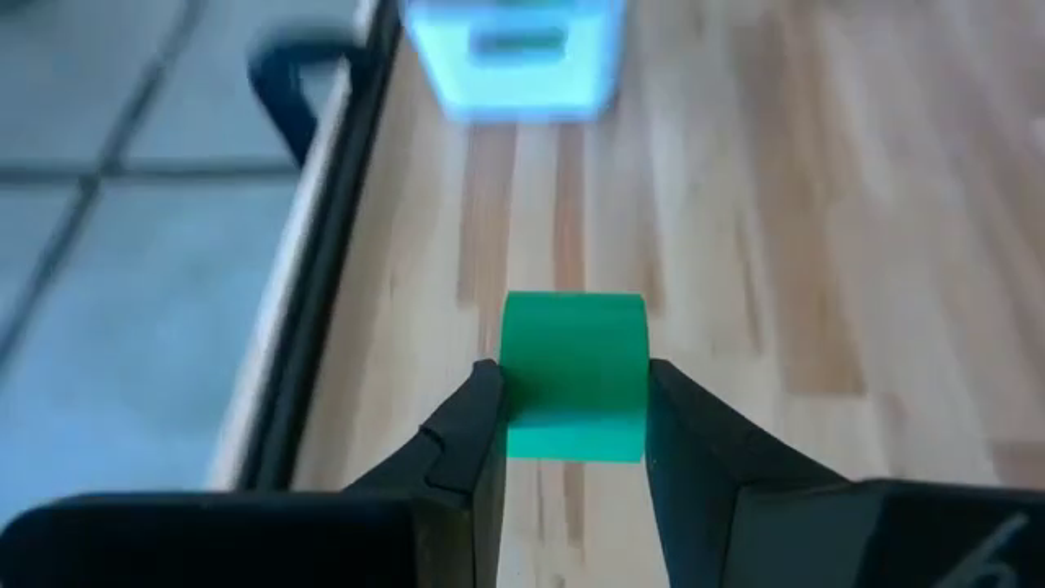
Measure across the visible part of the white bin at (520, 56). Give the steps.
Real span ≈ 12.3 cm
Opposite edges: (422, 61), (619, 61)
Apparent span = 619 - 422 = 197 px
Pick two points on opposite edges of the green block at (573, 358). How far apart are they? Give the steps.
Real span ≈ 3.5 cm
Opposite edges: (573, 293), (573, 459)
Apparent span = 459 - 293 = 166 px
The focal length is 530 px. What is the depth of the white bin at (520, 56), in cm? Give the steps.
Depth = focal length × real span / apparent span = 530 × 12.3 / 197 = 33.1 cm
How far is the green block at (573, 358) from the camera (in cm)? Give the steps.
Depth = focal length × real span / apparent span = 530 × 3.5 / 166 = 11.2 cm
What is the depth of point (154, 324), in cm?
139.0
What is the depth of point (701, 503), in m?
0.075
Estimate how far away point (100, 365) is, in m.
1.347
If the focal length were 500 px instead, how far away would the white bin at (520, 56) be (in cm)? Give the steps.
Depth = focal length × real span / apparent span = 500 × 12.3 / 197 = 31.2 cm
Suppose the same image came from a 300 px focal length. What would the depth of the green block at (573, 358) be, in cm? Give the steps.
Depth = focal length × real span / apparent span = 300 × 3.5 / 166 = 6.3 cm
